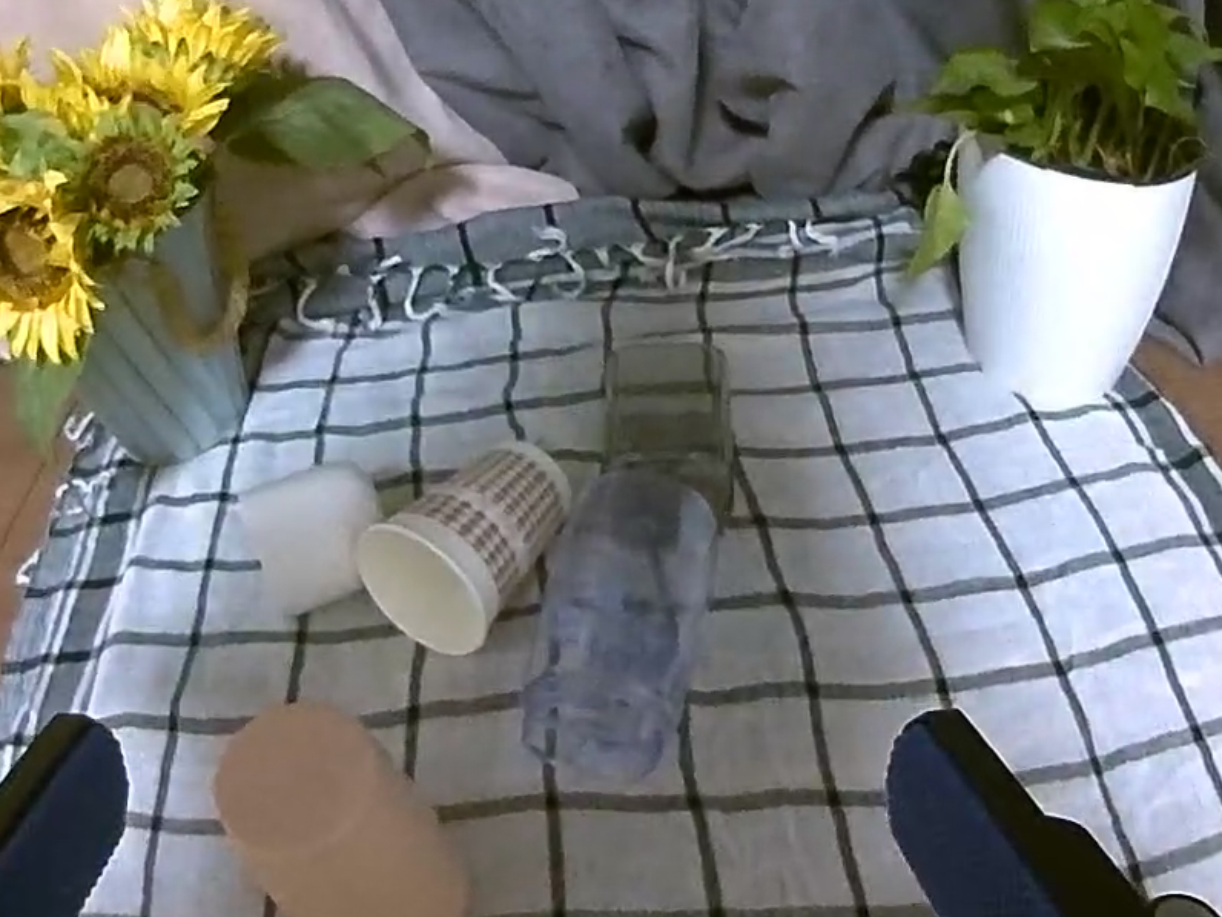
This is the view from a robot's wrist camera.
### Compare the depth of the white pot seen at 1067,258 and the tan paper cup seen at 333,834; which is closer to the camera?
Pretty sure it's the tan paper cup.

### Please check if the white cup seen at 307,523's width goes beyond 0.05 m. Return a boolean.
True

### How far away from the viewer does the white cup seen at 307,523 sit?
Somewhere near 43.9 cm.

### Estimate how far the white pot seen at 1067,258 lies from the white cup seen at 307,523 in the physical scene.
Approximately 40.3 cm.

